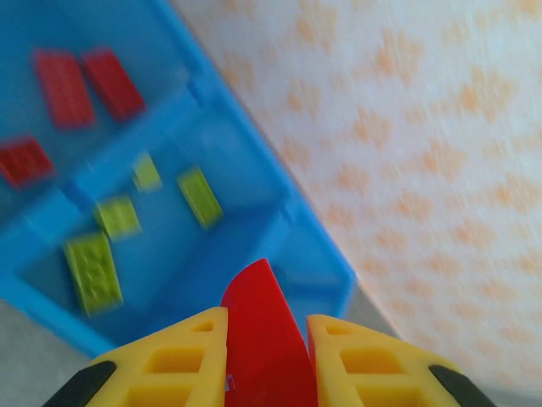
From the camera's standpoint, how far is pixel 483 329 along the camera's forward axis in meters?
0.636

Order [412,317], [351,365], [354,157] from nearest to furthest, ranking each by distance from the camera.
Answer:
[351,365], [354,157], [412,317]

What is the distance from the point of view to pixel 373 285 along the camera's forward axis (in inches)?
26.59

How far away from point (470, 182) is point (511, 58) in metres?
0.158

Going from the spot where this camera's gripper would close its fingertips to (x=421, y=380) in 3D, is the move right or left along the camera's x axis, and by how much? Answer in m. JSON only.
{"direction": "right", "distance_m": 0.026}

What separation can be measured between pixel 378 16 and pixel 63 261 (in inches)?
14.91

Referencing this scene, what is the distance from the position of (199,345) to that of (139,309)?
11.91 inches

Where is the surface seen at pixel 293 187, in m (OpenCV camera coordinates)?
(0.029, -0.018, 0.369)

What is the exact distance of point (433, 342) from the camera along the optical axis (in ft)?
2.468

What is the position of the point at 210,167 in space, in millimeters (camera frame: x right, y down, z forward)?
(-67, -44, 395)

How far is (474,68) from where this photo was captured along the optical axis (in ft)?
1.065

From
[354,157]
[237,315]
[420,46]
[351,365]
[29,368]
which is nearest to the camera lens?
[351,365]

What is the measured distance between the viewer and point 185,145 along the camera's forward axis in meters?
0.387

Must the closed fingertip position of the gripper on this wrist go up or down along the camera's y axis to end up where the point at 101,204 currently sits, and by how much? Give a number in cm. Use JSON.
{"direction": "up", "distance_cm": 3.4}

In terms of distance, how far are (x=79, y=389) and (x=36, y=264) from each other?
28.1cm

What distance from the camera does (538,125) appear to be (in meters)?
0.338

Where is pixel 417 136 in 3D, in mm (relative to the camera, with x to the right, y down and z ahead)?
(182, -83, 402)

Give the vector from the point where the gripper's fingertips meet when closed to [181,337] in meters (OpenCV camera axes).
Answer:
(-0.020, -0.005, -0.020)

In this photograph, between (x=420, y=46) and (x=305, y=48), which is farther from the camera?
(x=305, y=48)

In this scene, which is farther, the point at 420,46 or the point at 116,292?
the point at 420,46

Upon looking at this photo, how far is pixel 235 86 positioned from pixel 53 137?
242mm

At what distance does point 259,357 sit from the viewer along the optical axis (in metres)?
0.087

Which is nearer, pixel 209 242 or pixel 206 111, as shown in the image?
pixel 206 111

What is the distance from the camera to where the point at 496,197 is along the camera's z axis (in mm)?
417

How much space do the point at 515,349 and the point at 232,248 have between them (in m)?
0.637

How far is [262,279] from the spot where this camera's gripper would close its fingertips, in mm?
14

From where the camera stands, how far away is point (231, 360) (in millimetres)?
88
